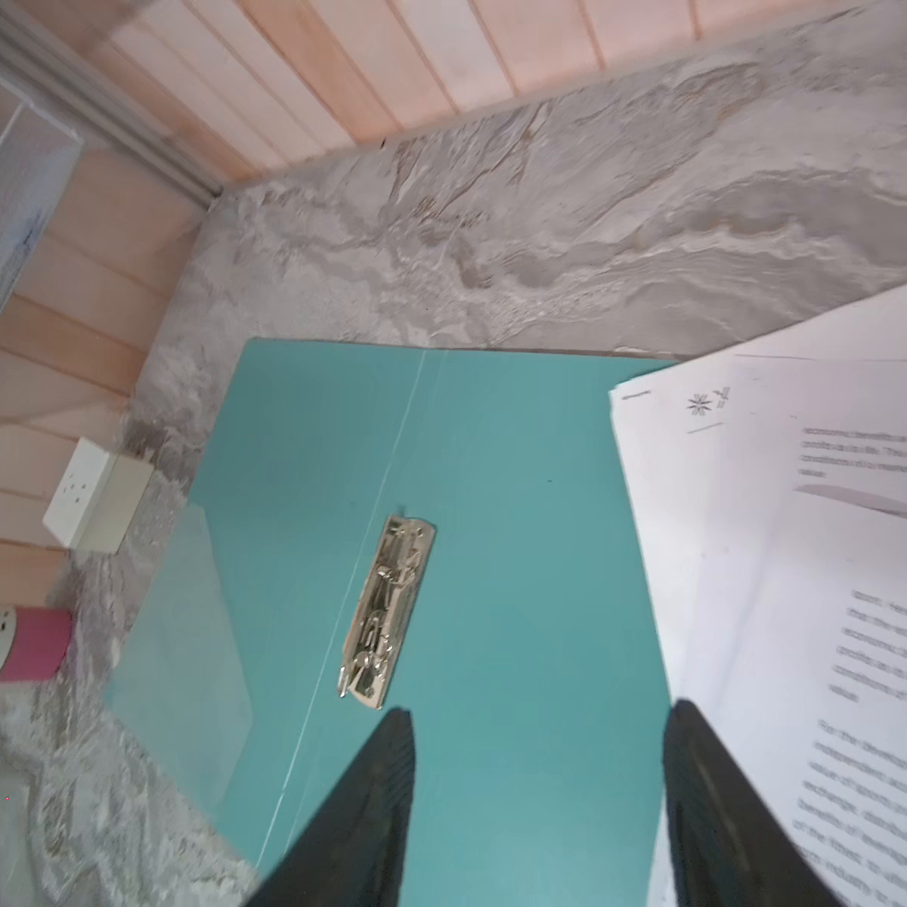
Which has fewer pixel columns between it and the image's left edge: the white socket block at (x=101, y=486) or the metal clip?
the white socket block

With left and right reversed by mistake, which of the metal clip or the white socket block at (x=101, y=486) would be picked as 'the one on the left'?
the metal clip

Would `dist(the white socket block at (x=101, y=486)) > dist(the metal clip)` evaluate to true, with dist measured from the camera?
yes

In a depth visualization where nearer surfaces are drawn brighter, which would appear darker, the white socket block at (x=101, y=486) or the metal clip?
the white socket block

